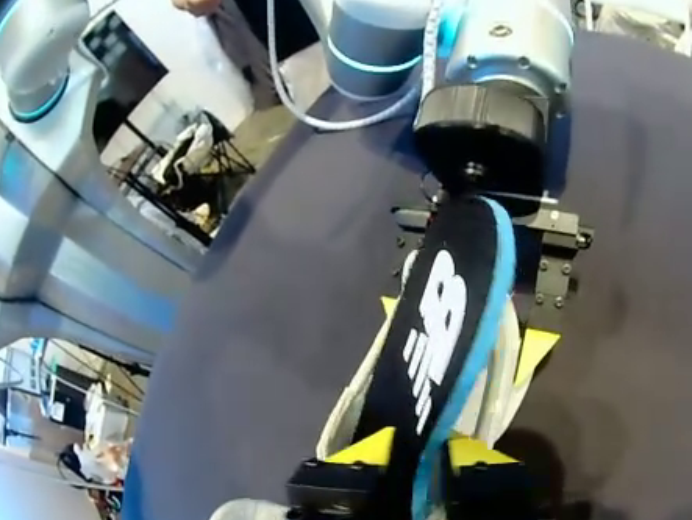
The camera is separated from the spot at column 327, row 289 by 316 mm.
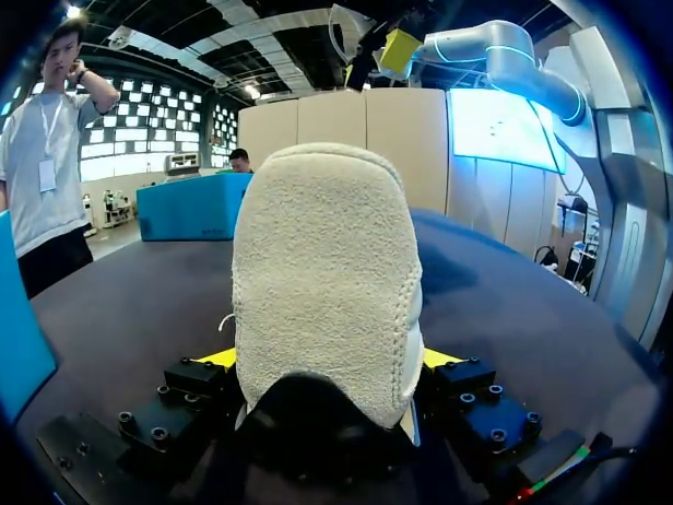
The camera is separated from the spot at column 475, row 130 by 1525 mm.
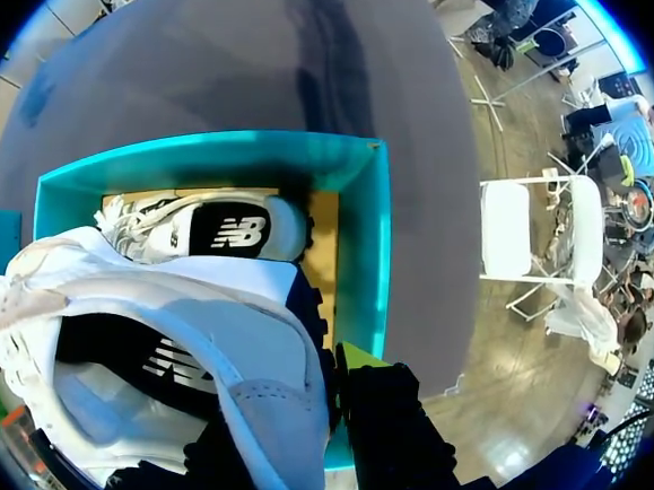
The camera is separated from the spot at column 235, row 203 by 205 mm.
